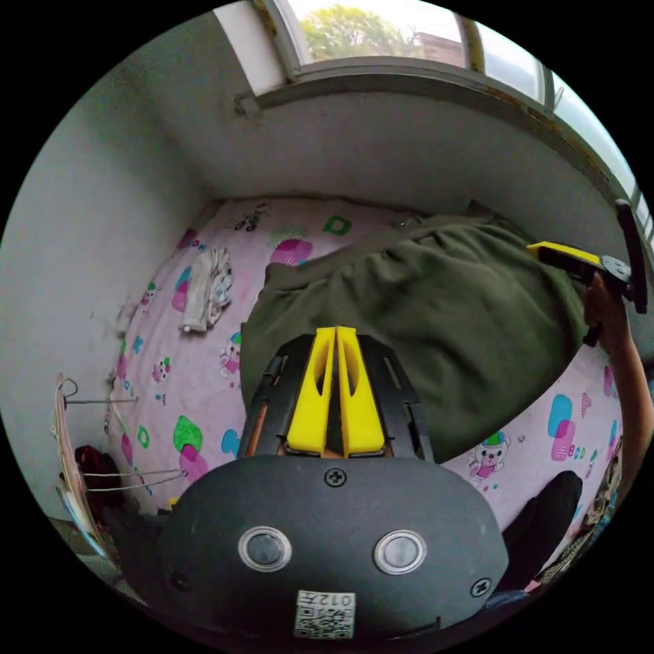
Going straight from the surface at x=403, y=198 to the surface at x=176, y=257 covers 102.0 cm.
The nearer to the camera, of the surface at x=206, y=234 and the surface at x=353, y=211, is the surface at x=353, y=211.
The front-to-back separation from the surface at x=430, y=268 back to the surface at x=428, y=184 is 22.9 cm.
